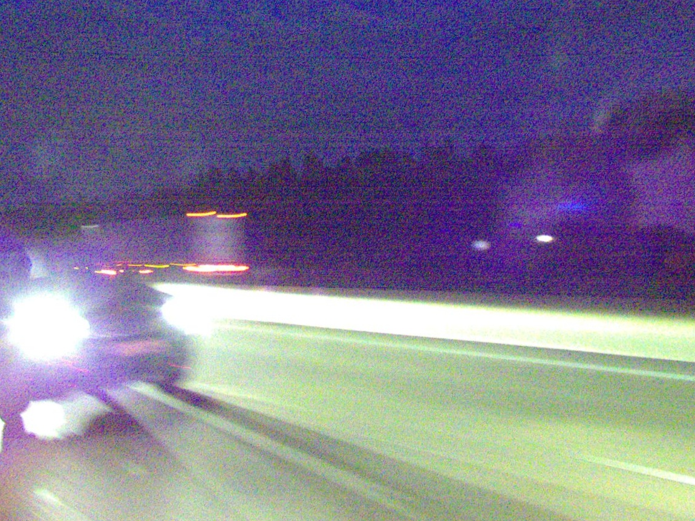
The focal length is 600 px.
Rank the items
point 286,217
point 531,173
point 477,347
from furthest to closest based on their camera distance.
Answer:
point 286,217 > point 531,173 > point 477,347

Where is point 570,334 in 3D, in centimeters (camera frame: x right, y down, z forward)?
(345, 111, 930)

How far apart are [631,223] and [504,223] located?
734 centimetres

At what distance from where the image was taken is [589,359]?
8323mm

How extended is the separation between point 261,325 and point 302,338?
2.42m

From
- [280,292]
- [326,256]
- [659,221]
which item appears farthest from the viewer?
[326,256]

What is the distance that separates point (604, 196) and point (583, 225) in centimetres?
200

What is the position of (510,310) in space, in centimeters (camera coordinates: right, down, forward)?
(274, 81, 1009)

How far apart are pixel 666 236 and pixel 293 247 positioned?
90.2 ft

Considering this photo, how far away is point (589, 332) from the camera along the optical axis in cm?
910

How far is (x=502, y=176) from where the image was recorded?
46902 mm

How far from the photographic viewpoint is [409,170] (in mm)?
63560

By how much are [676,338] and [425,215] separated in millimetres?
33629

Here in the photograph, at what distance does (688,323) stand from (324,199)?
46.1 metres

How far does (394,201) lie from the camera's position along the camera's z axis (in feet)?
144

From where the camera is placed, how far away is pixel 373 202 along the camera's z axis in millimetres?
44032

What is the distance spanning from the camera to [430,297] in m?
11.2

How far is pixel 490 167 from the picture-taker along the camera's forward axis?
4554 cm

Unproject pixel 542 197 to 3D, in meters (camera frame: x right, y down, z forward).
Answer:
(12.99, -4.06, 39.84)

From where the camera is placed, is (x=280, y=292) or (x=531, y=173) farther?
(x=531, y=173)

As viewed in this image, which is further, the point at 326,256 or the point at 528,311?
the point at 326,256

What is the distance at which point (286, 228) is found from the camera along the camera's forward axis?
49.8 m

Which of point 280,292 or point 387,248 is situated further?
point 387,248
